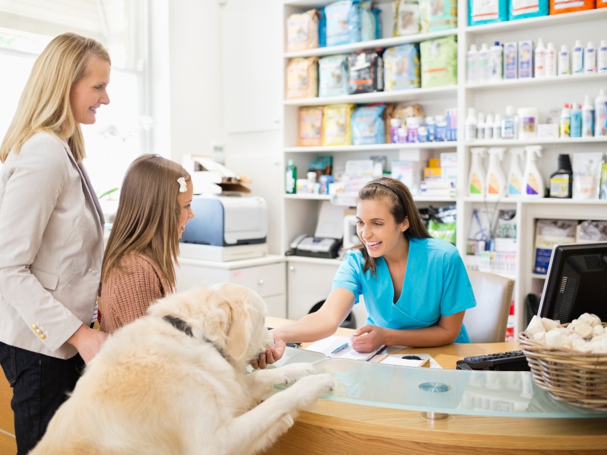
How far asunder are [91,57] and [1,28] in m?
2.69

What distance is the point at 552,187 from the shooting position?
135 inches

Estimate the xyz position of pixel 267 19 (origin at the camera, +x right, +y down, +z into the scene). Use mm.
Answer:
(-297, -1707, 4557)

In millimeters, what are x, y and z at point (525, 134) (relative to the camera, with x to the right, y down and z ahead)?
(1382, -578, 3471)

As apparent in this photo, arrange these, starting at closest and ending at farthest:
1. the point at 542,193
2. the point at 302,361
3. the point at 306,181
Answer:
1. the point at 302,361
2. the point at 542,193
3. the point at 306,181

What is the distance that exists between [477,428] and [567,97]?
2.97m

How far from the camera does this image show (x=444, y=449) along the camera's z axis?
112 cm

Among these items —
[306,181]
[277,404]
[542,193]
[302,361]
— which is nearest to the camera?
[277,404]

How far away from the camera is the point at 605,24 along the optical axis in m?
3.34

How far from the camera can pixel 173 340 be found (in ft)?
3.77

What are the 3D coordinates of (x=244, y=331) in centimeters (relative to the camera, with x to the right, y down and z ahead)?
(-13, 22, 119)

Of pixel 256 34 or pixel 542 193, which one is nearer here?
pixel 542 193

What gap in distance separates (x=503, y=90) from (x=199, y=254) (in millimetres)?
2385

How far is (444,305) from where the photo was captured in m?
2.17

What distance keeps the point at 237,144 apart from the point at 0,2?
6.57 ft

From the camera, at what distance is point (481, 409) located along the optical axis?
43.6 inches

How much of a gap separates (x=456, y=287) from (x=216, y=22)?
3.56m

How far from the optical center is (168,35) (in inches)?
174

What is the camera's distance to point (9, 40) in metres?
3.71

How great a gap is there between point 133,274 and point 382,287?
1078mm

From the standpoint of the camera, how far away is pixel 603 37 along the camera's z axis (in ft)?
11.0

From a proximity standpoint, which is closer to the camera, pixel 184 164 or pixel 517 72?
pixel 517 72

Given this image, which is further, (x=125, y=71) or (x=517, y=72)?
(x=125, y=71)
